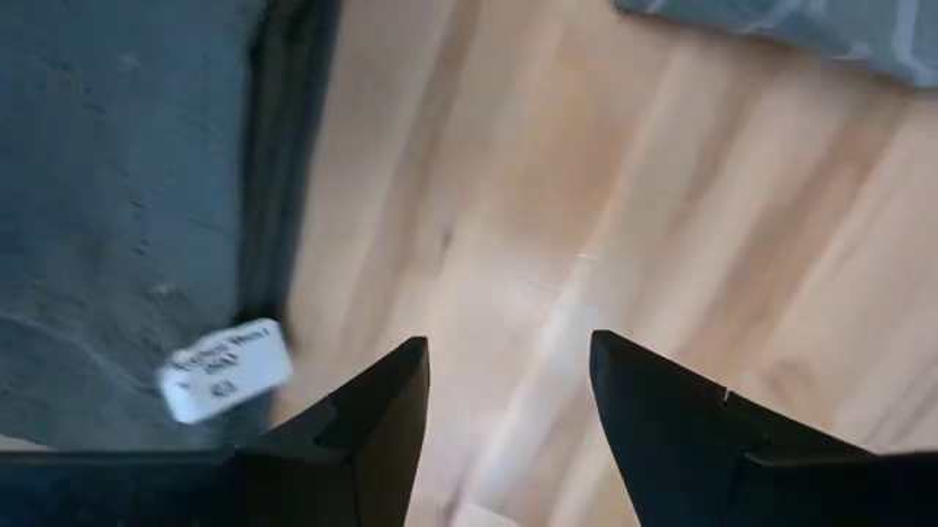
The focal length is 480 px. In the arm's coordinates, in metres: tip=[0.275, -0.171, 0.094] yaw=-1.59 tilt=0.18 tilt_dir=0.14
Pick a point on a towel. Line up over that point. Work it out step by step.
Towel: pixel (821, 21)
Going straight down, the gripper lands at: (503, 272)
Gap right in the image ≈ 0.121 m
Gap up in the image ≈ 0.099 m
Image right, in the arm's axes = (cos(yaw), sin(yaw)) = (cos(-1.59), sin(-1.59)) = (-0.019, -1.000)
Image up, in the arm's axes = (-sin(yaw), cos(yaw)) = (1.000, -0.019)
Move = gap right × image right + gap up × image up = 0.121 × (-0.019, -1.000) + 0.099 × (1.000, -0.019) = (0.097, -0.123) m
Target = tip + move = (0.275, -0.171) + (0.097, -0.123) = (0.372, -0.294) m
Length of the move = √(0.097² + (-0.123)²) = 0.157 m
Already lined up (within 0.02 m)? 0.157 ≥ 0.02, so no
